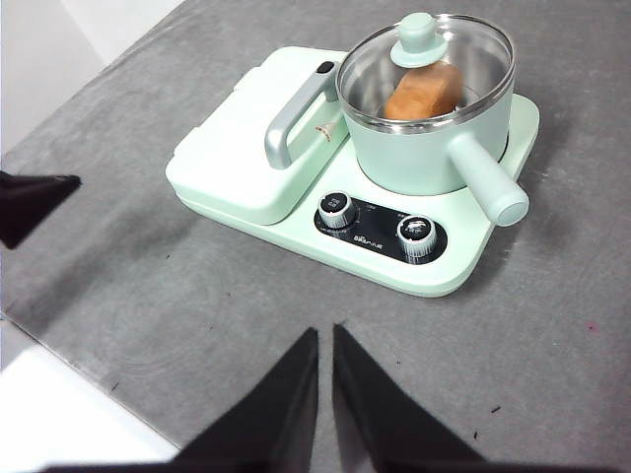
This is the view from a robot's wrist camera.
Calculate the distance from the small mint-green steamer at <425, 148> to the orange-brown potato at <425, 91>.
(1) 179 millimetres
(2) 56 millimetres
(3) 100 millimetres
2
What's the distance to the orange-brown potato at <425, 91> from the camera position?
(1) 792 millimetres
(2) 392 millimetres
2
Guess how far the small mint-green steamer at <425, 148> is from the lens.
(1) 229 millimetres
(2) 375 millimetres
2
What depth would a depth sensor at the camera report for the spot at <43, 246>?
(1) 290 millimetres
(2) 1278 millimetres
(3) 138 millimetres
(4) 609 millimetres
4
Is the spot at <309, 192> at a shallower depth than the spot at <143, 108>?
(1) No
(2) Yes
2
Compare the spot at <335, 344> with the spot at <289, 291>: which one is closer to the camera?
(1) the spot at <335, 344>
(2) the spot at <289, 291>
1
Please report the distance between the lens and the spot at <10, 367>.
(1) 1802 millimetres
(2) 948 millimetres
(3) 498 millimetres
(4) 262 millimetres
3
